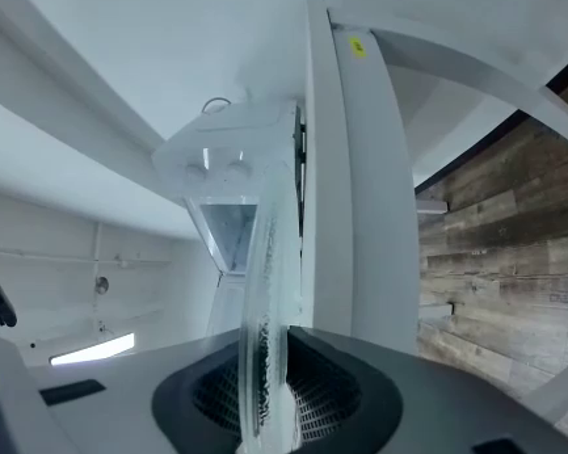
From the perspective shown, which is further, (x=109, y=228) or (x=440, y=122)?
(x=109, y=228)

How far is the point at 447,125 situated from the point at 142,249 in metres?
3.493

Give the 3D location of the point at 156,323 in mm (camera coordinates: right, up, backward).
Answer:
(-2359, -1773, -3097)

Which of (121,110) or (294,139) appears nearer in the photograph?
(294,139)

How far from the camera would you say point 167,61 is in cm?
36.9

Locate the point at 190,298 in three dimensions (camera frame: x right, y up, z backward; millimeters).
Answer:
(-1630, -1245, -3177)

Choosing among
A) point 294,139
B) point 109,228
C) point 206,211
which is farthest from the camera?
point 109,228

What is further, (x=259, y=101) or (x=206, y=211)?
(x=259, y=101)

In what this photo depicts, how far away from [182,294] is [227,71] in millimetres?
3600

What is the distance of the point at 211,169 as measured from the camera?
11.68 inches

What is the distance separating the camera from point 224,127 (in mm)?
334

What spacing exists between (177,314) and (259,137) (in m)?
3.784

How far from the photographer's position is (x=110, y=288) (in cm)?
215.3

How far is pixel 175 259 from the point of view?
335.0 cm

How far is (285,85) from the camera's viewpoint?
46.4 cm

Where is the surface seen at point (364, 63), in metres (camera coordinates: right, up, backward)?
(0.068, 0.142, -0.136)

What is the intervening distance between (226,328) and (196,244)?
10.493ft

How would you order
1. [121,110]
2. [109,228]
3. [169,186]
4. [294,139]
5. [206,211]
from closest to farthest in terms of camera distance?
[294,139], [169,186], [206,211], [121,110], [109,228]

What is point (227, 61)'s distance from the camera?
1.277 ft

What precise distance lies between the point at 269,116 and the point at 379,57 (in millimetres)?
267

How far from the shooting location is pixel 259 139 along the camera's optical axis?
0.935 feet

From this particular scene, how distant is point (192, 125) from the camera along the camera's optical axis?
36.7cm

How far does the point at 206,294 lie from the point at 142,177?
9.343ft
